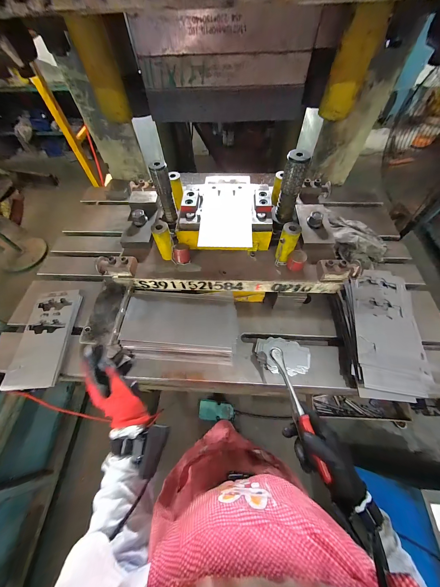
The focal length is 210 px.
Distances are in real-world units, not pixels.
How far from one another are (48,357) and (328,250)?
871 millimetres

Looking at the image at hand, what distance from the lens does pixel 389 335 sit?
506 millimetres

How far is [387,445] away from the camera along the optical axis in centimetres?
116.3

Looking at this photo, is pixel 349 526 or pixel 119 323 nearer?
pixel 349 526

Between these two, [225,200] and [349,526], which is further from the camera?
[225,200]

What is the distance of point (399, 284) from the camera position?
566 mm

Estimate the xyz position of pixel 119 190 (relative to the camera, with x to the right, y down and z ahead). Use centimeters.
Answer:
(-44.8, -45.9, 93.0)

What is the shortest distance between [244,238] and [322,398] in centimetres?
63.6

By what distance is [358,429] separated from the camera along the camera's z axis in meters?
1.228

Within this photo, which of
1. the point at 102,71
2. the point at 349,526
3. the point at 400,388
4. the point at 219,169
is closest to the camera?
the point at 102,71

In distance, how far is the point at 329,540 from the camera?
0.197 metres

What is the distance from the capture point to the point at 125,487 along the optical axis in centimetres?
31.7

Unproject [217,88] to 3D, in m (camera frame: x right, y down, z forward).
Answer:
(-0.004, -0.285, 0.291)

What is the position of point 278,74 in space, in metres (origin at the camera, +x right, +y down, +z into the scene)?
(0.076, -0.283, 0.270)

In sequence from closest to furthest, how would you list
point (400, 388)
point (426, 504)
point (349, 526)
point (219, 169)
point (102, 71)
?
point (102, 71) < point (349, 526) < point (400, 388) < point (426, 504) < point (219, 169)

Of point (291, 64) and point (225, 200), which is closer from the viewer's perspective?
point (291, 64)

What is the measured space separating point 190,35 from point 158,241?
329 millimetres

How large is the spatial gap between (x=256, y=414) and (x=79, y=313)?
1091 millimetres

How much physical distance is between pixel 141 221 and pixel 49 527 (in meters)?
1.712

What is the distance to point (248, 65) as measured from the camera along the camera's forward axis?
26.8cm

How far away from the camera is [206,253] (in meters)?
0.542

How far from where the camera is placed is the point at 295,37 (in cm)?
24.3

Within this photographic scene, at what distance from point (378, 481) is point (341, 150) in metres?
1.215
